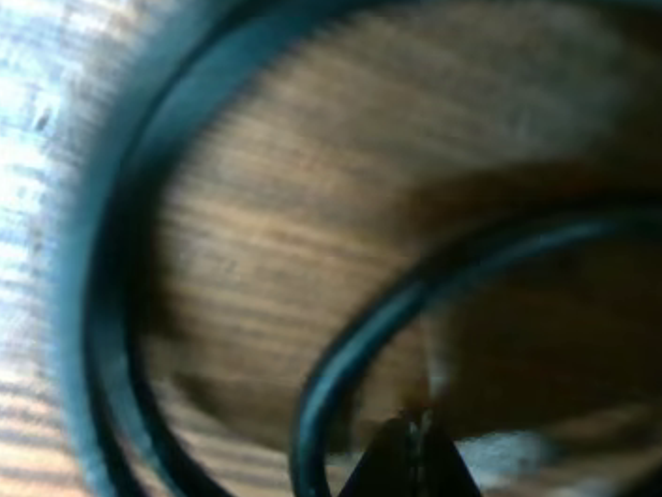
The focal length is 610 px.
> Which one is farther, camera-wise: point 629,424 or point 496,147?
point 629,424
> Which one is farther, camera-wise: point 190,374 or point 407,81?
point 190,374
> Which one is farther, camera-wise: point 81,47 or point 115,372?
point 115,372
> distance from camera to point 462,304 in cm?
8.6
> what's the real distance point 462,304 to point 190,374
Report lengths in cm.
4.0
